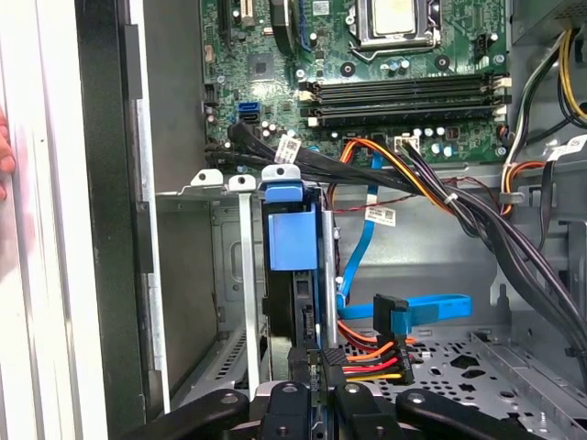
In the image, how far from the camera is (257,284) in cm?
17.7

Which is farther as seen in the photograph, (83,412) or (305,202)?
(83,412)

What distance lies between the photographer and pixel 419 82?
0.287m

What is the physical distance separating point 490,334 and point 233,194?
0.263m

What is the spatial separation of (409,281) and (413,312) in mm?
138

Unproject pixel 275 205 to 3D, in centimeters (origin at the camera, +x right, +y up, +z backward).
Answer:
(-0.7, 0.9, -16.7)

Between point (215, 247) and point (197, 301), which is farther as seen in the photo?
point (215, 247)

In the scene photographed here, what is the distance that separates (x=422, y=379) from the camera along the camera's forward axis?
248 millimetres

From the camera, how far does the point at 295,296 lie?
0.568ft

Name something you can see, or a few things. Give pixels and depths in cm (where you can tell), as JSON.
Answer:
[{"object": "disk", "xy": [292, 240], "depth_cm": 16.6}, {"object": "case wall", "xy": [105, 230], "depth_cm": 15.5}, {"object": "case floor", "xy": [468, 368], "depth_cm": 26.0}, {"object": "blue cable", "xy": [413, 311]}]

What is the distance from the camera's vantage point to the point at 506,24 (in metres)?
0.292

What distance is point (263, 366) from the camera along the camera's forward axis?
0.576 ft

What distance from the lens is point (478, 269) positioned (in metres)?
0.314

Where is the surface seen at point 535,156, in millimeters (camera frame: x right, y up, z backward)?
(198, 56, -293)

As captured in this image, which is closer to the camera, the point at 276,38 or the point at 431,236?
the point at 276,38

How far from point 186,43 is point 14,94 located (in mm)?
202

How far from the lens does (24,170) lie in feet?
1.140

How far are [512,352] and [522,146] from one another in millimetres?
163
